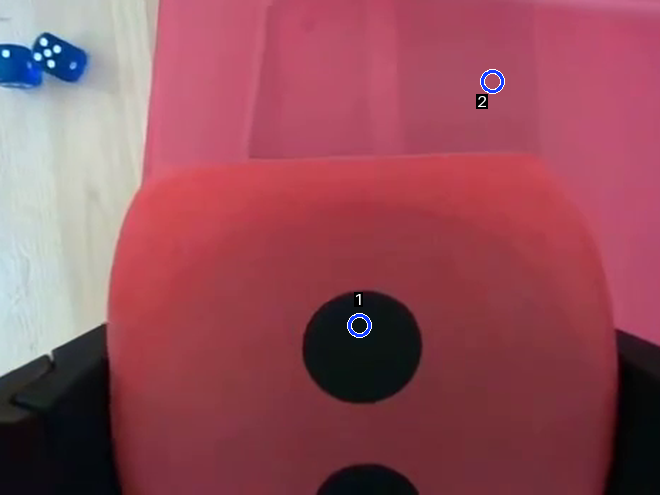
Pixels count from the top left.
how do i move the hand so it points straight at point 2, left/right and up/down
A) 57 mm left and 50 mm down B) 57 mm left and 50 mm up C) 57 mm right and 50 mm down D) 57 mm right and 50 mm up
D
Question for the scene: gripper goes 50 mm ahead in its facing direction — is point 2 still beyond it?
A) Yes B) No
A
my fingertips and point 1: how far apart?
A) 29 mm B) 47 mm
B
